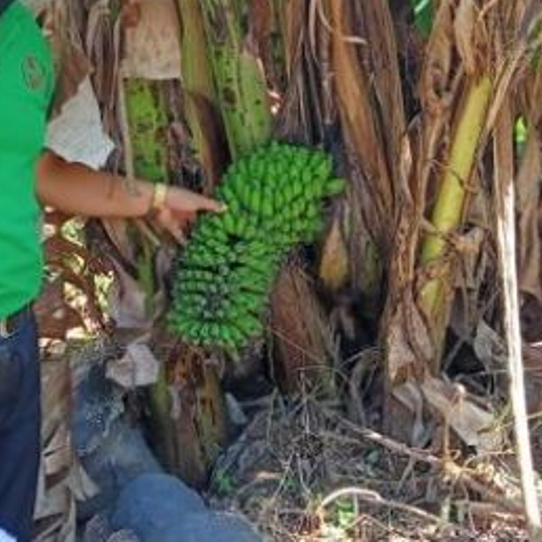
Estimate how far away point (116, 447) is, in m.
2.506
